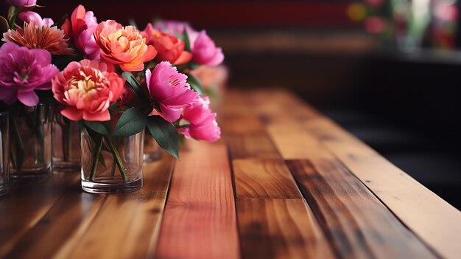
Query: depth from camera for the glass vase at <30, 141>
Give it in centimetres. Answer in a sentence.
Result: Looking through the camera, the glass vase at <30, 141> is about 124.5 centimetres away.
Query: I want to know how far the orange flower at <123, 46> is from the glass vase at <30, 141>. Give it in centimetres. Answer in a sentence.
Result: Measured point to point, the orange flower at <123, 46> and the glass vase at <30, 141> are 21.1 centimetres apart.
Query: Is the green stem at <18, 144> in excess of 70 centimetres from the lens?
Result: yep
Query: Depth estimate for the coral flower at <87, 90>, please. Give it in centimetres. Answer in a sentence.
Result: In camera coordinates, the coral flower at <87, 90> has a depth of 109.1 centimetres.
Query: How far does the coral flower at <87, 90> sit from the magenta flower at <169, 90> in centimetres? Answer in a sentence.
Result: Measured point to point, the magenta flower at <169, 90> and the coral flower at <87, 90> are 10.5 centimetres apart.
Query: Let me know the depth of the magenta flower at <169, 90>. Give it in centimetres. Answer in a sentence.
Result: The magenta flower at <169, 90> appears at a camera distance of 113.6 centimetres.
